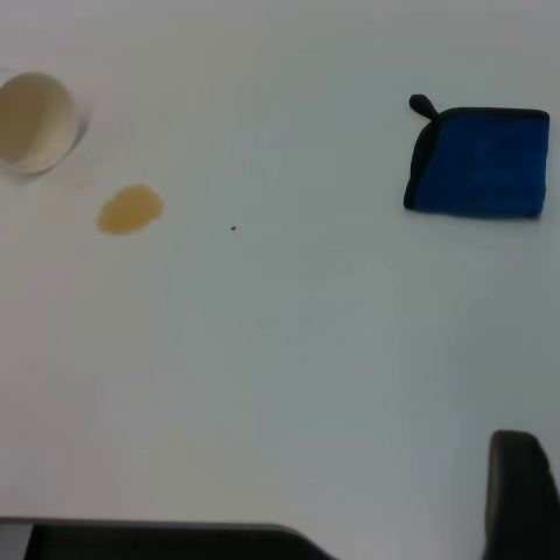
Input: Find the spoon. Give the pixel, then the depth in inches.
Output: not in this picture
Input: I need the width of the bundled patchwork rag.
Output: bundled patchwork rag not found
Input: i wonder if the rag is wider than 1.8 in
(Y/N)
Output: Y
